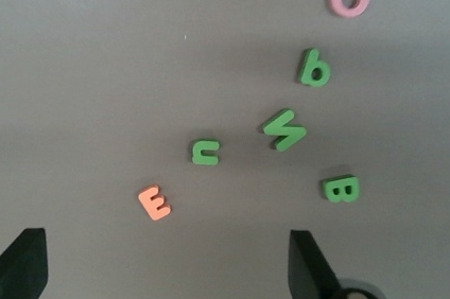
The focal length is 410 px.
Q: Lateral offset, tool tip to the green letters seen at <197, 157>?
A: Estimate: 1.4 cm to the right.
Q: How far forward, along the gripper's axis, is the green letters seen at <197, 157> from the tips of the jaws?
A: Estimated 22.2 cm.
